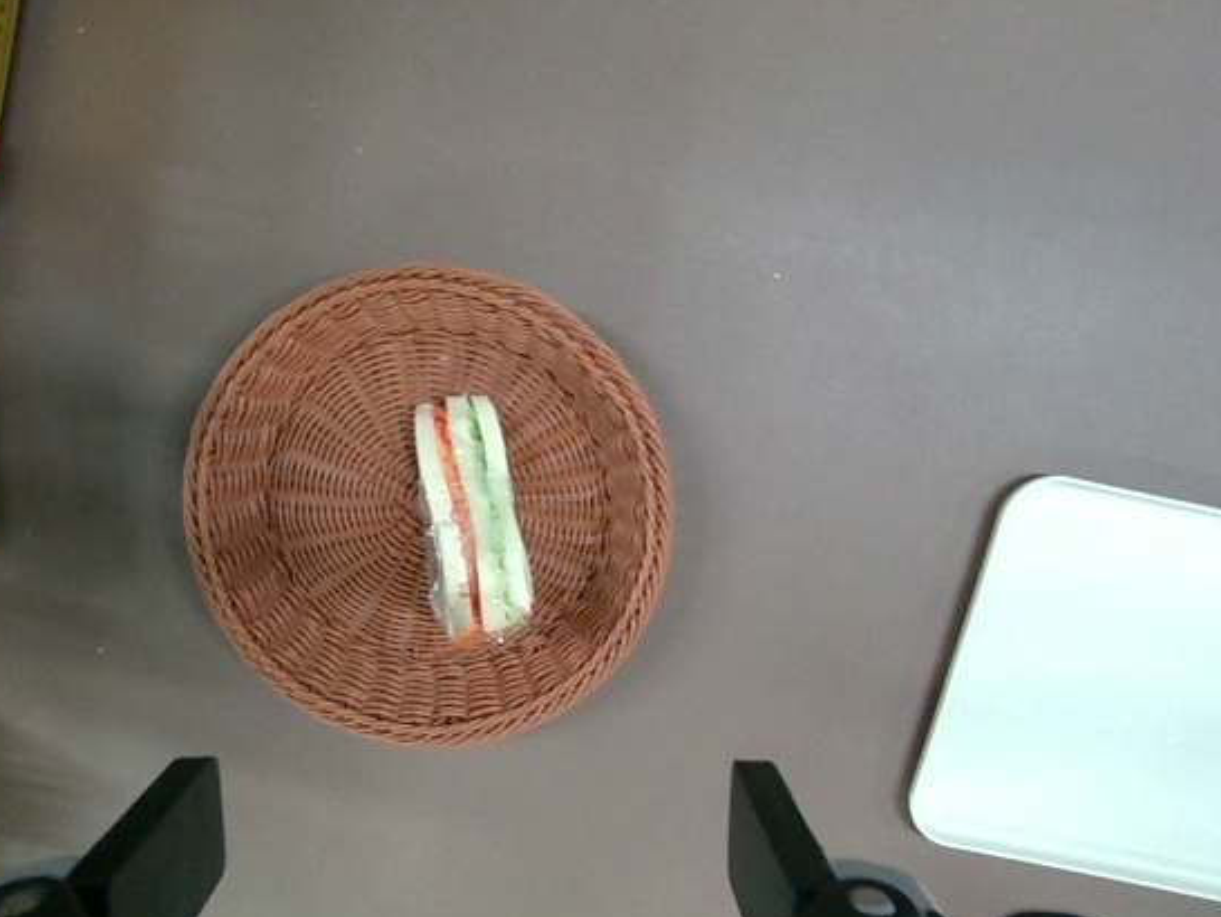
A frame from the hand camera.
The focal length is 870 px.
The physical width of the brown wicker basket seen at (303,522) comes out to 11 in.
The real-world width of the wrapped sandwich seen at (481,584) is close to 2 in.
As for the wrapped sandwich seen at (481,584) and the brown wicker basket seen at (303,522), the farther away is the brown wicker basket.
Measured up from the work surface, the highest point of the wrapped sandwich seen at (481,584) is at 5 in.
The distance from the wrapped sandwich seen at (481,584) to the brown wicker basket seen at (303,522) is 6 in.
